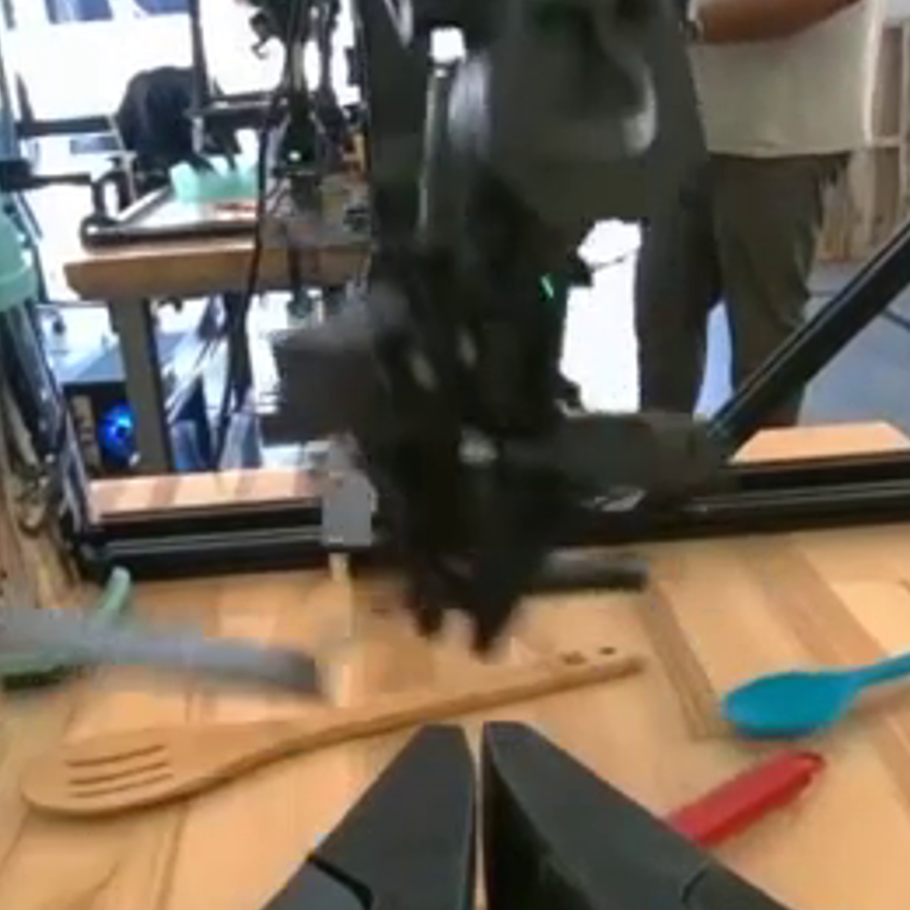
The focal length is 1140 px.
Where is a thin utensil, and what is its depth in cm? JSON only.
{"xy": [110, 775], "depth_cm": 50.8}
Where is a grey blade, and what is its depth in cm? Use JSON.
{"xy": [64, 635], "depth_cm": 59.3}
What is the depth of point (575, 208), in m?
0.310
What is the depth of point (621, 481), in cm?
35.1
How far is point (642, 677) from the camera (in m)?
0.556
